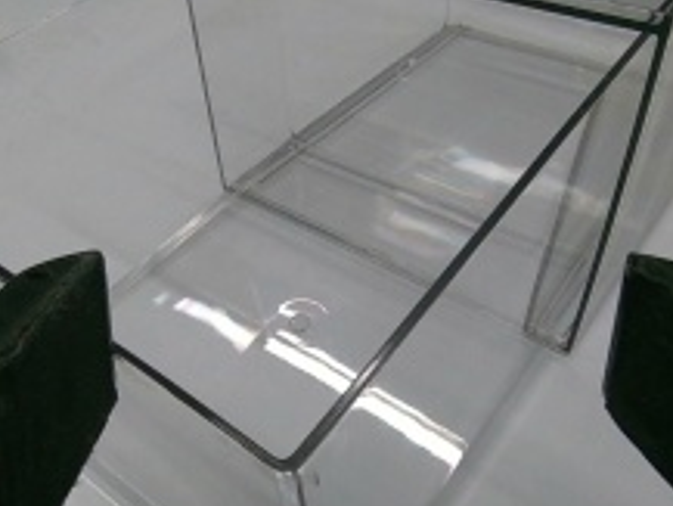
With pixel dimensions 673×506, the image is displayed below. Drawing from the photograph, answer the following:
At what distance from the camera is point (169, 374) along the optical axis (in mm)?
221

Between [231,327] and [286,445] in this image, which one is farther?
[231,327]

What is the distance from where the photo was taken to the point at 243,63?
249 mm

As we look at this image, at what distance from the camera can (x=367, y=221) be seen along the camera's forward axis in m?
0.273

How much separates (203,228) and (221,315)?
0.161 ft

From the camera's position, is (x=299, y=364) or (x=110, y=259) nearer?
(x=299, y=364)

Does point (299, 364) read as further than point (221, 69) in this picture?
No

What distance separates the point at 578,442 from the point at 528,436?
14 mm

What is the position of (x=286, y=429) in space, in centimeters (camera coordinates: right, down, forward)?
(-1.5, 5.4, 20.4)

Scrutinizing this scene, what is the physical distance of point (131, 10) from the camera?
0.225m

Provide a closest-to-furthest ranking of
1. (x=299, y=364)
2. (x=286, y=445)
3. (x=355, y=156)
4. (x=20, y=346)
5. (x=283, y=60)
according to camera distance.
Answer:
(x=20, y=346), (x=286, y=445), (x=299, y=364), (x=283, y=60), (x=355, y=156)

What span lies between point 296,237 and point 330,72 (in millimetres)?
64

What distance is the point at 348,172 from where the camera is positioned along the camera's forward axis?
29.0cm

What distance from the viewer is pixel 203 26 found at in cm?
23.8

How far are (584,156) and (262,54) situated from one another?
0.136 meters

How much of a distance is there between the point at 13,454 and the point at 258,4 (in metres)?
0.196

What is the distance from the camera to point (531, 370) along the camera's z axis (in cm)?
21.6

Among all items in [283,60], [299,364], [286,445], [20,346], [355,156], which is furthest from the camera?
[355,156]

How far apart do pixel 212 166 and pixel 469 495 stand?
0.180 m

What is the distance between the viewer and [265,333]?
0.233m

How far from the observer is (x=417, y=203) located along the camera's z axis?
0.279m

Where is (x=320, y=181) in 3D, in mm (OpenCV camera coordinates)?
(-7, -30, 289)

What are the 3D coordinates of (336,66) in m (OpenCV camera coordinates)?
(0.000, -0.067, 0.247)
